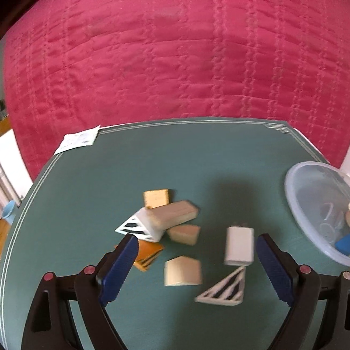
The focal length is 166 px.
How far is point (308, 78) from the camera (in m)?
0.402
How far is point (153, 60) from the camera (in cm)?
36.1
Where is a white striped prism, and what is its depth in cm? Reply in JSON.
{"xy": [138, 228], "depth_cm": 18.3}
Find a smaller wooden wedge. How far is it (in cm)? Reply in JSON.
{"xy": [184, 233], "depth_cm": 18.9}
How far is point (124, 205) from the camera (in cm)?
24.0
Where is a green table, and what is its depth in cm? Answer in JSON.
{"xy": [197, 151], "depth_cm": 34.8}
